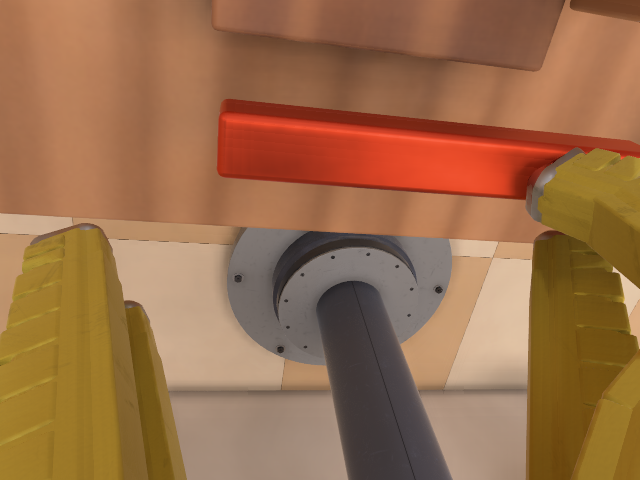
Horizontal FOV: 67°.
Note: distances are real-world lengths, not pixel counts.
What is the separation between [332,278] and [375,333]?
175 mm

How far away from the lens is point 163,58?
0.191 m

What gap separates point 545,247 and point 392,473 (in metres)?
0.601

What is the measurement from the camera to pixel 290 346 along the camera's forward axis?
4.018 ft

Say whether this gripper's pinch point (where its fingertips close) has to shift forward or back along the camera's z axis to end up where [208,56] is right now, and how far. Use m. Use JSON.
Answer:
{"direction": "forward", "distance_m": 0.046}

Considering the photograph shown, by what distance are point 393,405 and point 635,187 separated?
2.284 ft

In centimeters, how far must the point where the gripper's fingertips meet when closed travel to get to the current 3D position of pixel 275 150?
4.4

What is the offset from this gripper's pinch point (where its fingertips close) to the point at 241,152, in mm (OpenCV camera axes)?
(-20, -21, -37)

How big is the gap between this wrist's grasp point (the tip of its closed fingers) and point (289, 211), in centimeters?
9.0

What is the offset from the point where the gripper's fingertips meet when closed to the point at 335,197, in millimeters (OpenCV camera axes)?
(6, -21, 86)

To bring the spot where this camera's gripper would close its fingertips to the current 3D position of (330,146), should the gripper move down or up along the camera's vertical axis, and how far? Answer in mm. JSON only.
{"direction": "up", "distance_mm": 23}

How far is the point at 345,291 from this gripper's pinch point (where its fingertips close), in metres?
0.857

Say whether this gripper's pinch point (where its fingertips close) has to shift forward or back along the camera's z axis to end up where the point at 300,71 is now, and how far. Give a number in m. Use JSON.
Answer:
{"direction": "forward", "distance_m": 0.054}

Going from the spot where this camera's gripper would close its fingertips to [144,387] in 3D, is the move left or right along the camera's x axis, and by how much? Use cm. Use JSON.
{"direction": "left", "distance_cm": 4.7}

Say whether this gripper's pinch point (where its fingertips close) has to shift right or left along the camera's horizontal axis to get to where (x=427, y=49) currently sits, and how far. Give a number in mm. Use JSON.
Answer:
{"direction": "right", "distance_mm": 33}

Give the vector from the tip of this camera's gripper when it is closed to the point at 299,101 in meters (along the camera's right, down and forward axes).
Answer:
(-0.011, -0.061, 0.060)

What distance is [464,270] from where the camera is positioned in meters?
1.217

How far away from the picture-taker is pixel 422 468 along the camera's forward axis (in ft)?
2.151

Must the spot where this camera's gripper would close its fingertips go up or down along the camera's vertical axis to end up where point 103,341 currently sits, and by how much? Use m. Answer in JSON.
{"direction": "down", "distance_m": 0.019}

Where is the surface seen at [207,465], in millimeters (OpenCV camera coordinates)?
(-264, 528, 1126)
